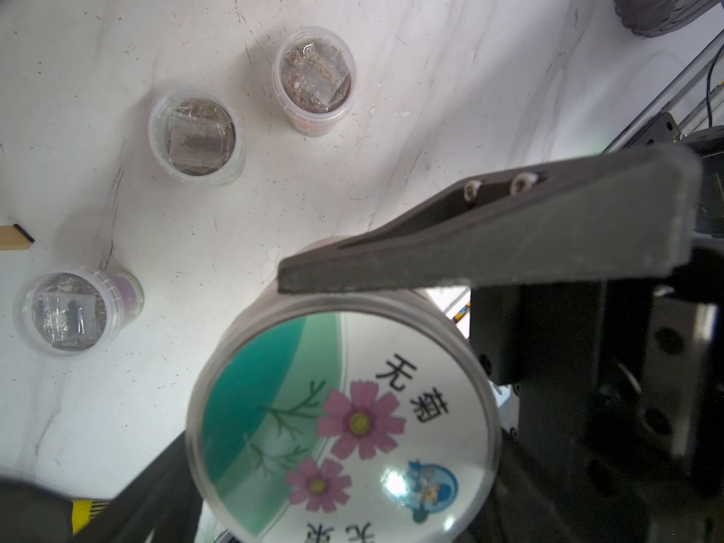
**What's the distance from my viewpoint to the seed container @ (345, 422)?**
7.6 centimetres

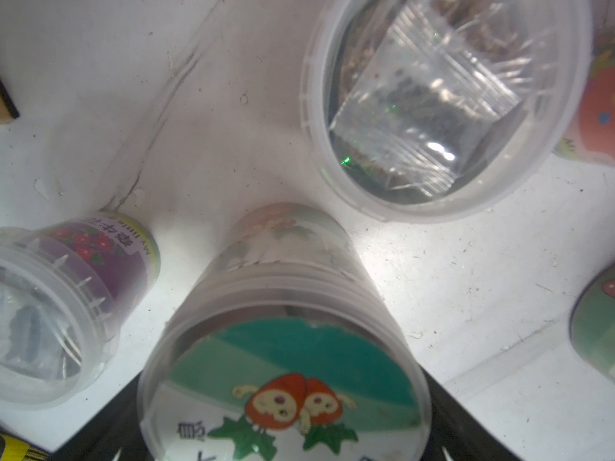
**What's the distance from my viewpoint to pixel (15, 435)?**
19.1 centimetres

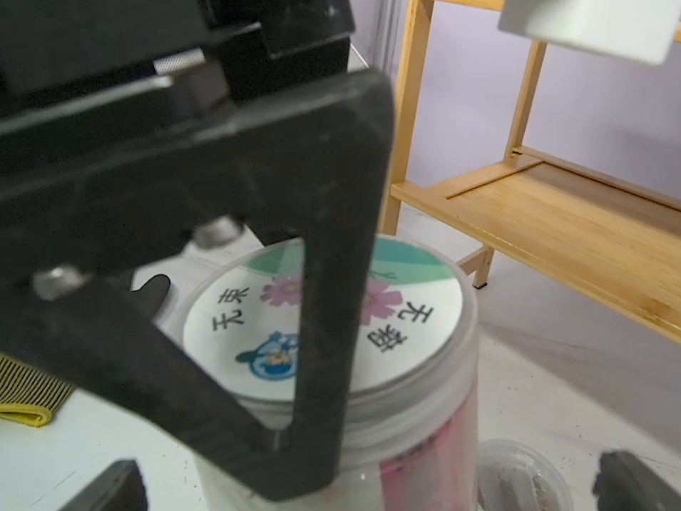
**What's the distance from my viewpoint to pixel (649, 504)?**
8.1 centimetres

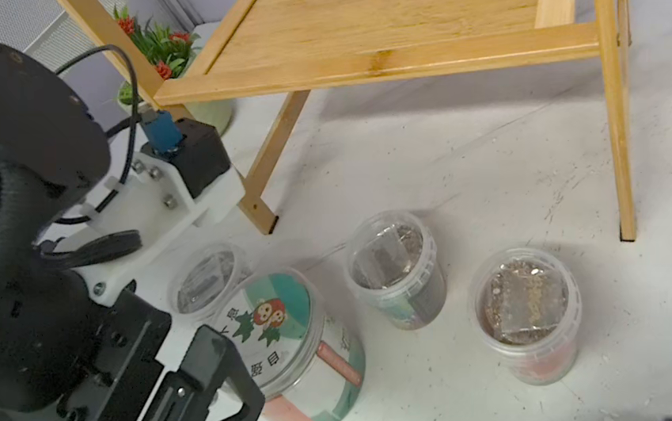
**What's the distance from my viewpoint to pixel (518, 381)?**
36.3 centimetres

